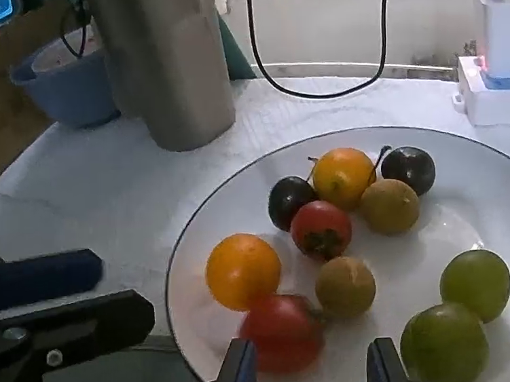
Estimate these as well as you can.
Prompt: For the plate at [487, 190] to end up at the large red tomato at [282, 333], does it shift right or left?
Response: left

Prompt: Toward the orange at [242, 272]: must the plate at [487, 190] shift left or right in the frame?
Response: left

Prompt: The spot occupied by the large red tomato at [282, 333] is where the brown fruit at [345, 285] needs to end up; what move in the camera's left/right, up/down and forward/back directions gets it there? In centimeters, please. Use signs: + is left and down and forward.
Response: 2.3, 1.4, -2.0

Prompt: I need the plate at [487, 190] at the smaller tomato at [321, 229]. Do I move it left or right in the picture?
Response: left

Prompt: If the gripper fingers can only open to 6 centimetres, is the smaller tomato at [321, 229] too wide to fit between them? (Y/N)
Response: N.

